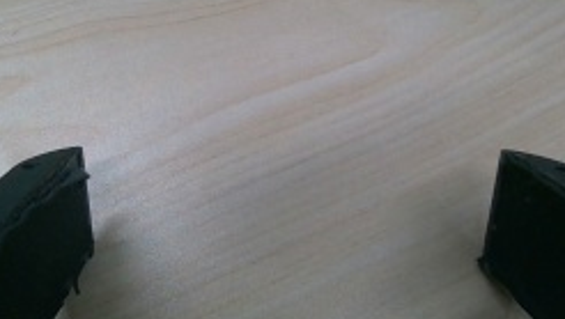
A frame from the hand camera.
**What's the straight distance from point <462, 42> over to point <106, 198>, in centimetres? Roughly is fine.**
Looks like 10 cm.

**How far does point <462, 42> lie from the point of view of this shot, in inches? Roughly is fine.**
About 5 in.

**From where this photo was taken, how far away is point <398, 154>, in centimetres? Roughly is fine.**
Somewhere near 12 cm.

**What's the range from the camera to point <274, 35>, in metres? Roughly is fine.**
0.13 m.

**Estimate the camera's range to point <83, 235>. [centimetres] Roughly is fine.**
I'd say 9 cm.

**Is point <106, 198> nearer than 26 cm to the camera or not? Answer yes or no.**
yes

